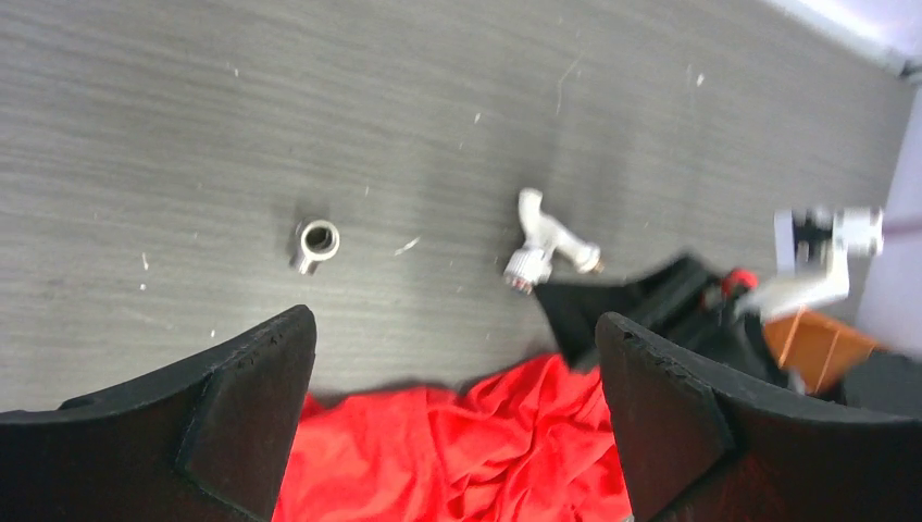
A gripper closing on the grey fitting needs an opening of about 2.8 cm.
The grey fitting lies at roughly 32.5 cm from the camera.
